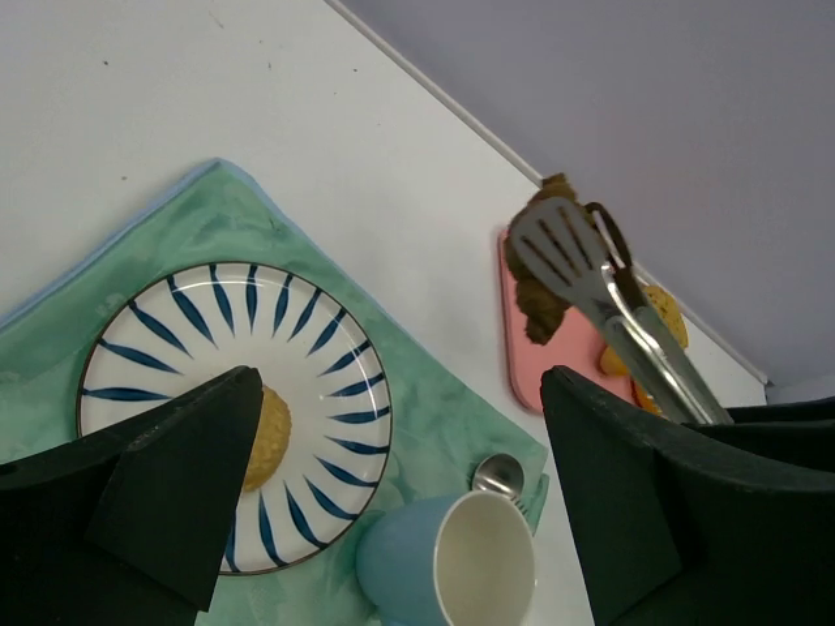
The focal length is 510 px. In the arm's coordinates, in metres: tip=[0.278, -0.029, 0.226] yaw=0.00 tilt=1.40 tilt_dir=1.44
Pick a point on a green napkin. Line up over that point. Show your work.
Green napkin: at (215, 215)
Going straight down, the gripper lands at: (205, 479)
Offset right in the image ≈ -0.027 m
Offset up in the image ≈ 0.176 m
Image right, in the arm's axes = (cos(yaw), sin(yaw)) = (cos(0.00), sin(0.00)) = (1.000, 0.000)
Image up, in the arm's axes = (-sin(yaw), cos(yaw)) = (0.000, 1.000)
Move = offset right · image right + offset up · image up = -0.027 · (1.000, 0.000) + 0.176 · (0.000, 1.000) = (-0.027, 0.176) m
New position = tip + move = (0.278, -0.029) + (-0.027, 0.176) = (0.251, 0.147) m
Length of the move = √((-0.027)² + 0.176²) = 0.178 m
Already lined up (within 0.02 m)? 0.178 ≥ 0.02, so no
